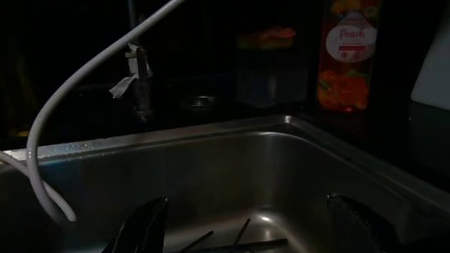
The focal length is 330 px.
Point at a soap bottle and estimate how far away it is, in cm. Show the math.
Pixel: (355, 0)
Edge pixels: (322, 34), (375, 41)
Apparent span = √((375 - 322)² + (41 - 34)²) = 53 px
Physical span ≈ 8.4 cm
Depth = focal length × physical span / apparent span = 330 × 8.4 / 53 = 52.3 cm
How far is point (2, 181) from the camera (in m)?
0.48
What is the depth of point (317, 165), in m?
0.53
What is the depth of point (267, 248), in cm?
59.7
